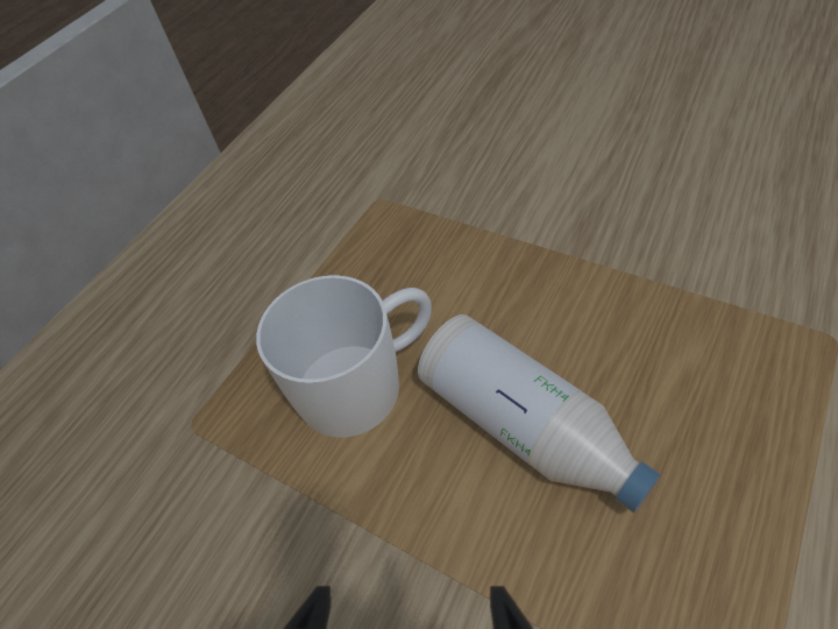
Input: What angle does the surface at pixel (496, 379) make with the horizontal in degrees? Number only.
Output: 18
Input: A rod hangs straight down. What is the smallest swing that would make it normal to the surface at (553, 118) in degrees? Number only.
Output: 0
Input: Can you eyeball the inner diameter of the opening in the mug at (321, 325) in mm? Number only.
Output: 87
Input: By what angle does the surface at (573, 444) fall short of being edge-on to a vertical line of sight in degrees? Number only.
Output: 52
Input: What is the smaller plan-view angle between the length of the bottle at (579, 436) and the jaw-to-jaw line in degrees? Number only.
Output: 44
